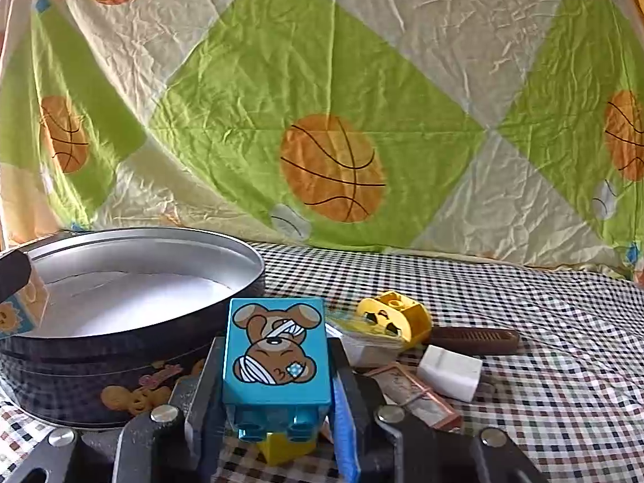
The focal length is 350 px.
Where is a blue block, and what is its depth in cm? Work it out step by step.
Position in the image: (275, 362)
Opposite edges: (223, 369), (329, 369)
Size in the image = 329 - 223 = 106 px
Actual size ~ 3.1 cm
Depth = focal length * actual size / size in the image = 350 * 3.1 / 106 = 10.2 cm
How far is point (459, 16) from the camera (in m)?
0.370
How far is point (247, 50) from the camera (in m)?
0.456
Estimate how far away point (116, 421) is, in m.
0.181
